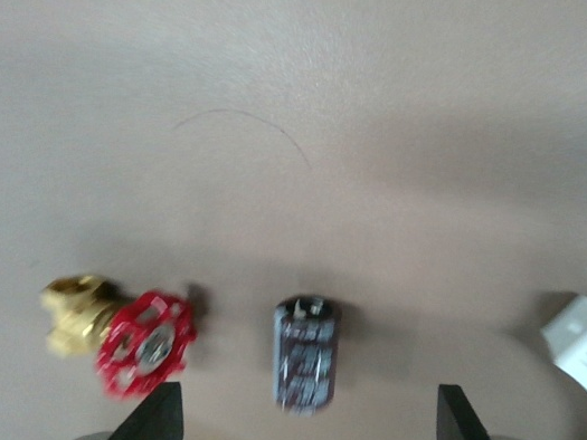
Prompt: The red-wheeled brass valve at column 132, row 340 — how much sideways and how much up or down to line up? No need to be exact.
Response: 3 in left and 1 in up

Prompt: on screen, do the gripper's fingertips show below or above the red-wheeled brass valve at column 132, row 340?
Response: below

